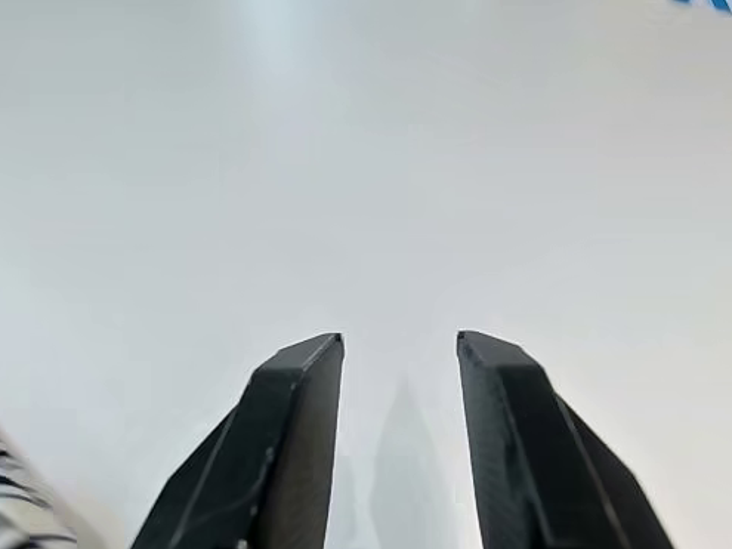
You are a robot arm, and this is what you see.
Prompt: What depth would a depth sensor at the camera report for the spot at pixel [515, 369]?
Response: 71 mm

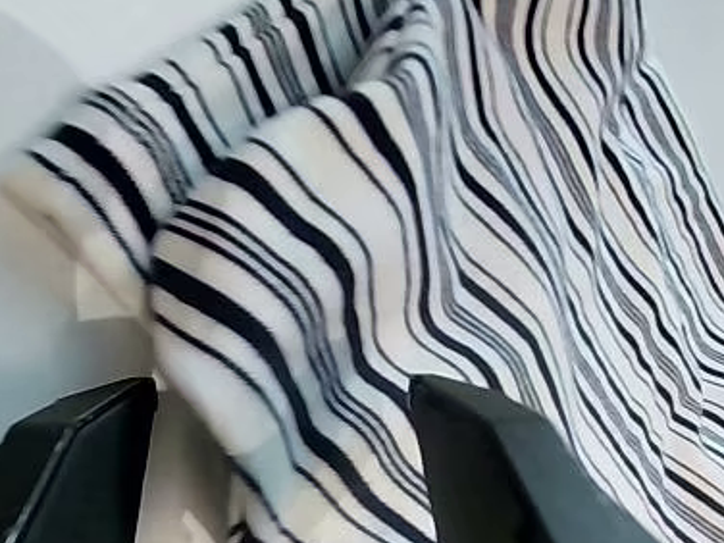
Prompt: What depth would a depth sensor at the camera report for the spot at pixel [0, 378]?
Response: 81 mm

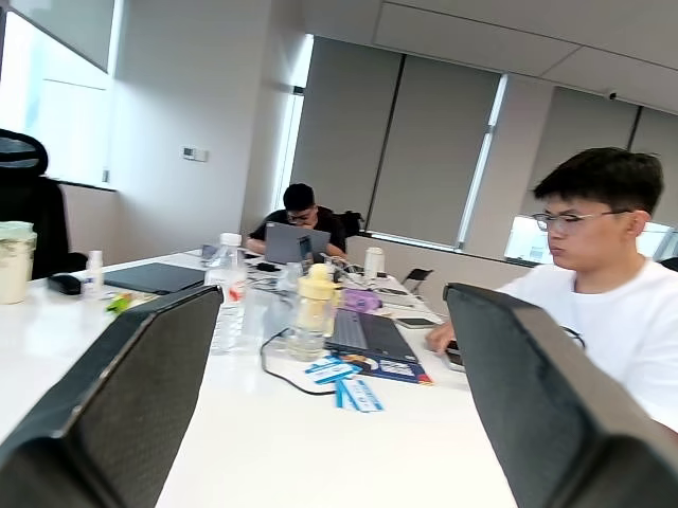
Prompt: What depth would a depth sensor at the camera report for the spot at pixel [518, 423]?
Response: 66 mm

